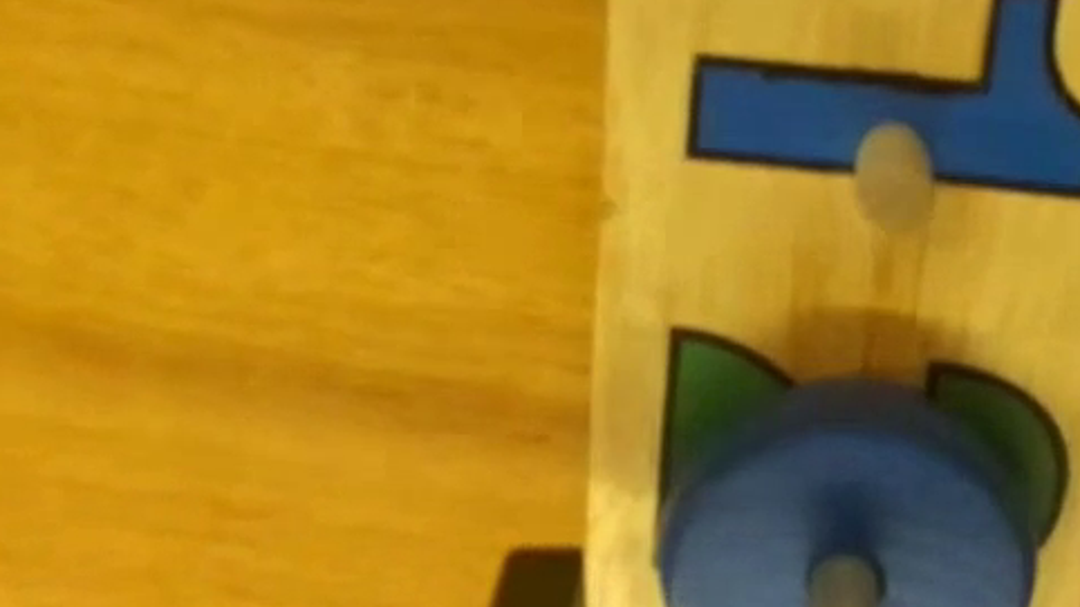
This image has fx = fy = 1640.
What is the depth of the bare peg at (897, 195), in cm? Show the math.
Physical span ≈ 1.1 cm
Edge pixels: (882, 125), (906, 234)
Span in pixels = √((906 - 882)² + (234 - 125)²) = 112 px
Depth = focal length · physical span / span in pixels = 1640 · 1.1 / 112 = 16.1 cm
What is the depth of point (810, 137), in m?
0.156
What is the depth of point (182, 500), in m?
0.189
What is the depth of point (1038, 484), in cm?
16.9
